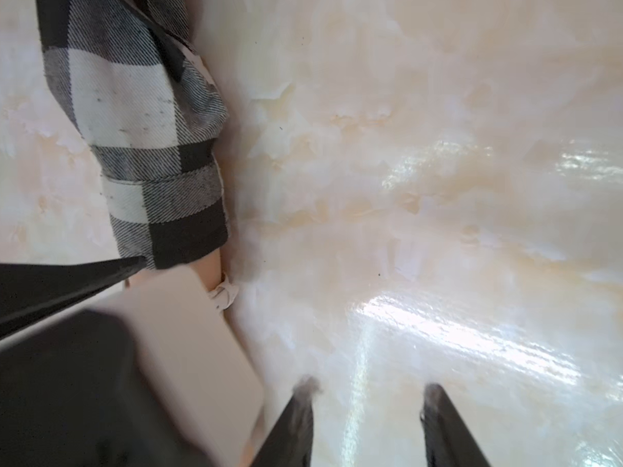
How far away from the viewer does pixel (599, 121) sit, in millimetres? Write numbers in words.
one hundred nine millimetres
How far back from the lens is pixel (440, 205), in millimetres? Write numbers in words.
one hundred forty-four millimetres
quick check: pixel (318, 177) or pixel (394, 16) closer to cam?
pixel (394, 16)
